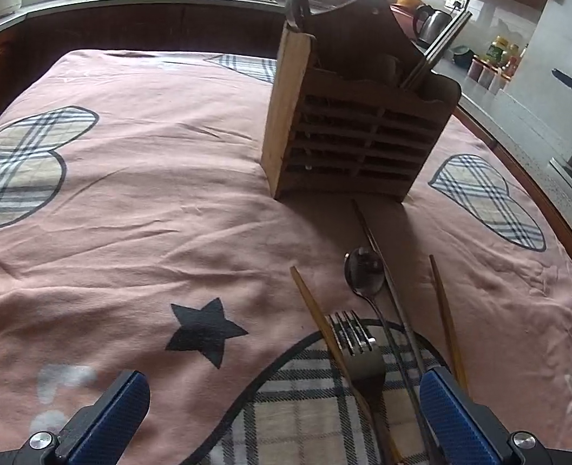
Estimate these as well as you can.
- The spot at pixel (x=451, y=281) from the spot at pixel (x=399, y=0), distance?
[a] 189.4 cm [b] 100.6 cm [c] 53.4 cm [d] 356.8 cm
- a
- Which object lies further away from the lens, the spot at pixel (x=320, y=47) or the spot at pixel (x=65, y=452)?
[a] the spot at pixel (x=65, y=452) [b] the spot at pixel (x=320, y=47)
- b
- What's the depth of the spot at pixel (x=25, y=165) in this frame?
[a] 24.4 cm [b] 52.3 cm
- a
